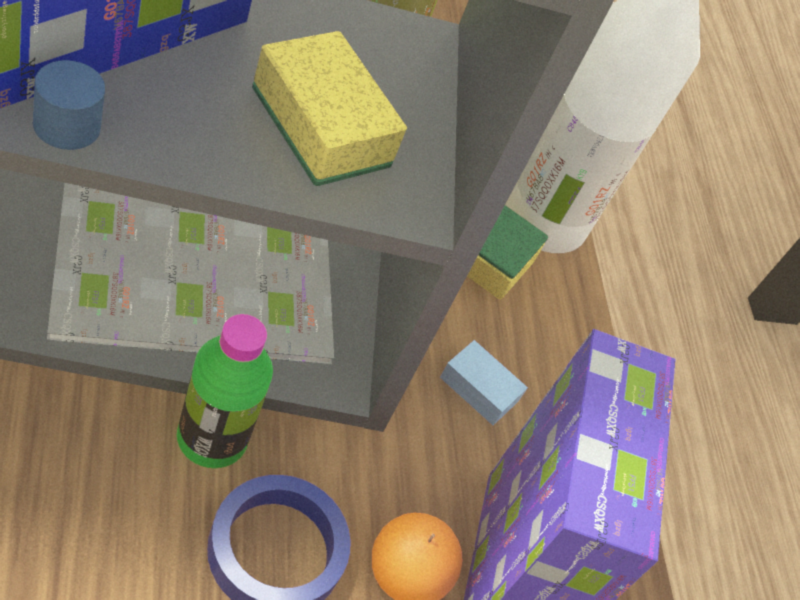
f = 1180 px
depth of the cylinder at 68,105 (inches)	27.4
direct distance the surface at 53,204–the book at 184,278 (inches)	5.0
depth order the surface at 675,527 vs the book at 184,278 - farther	surface at 675,527
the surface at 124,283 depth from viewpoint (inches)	36.5
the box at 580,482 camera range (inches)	27.9
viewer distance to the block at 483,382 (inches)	38.3
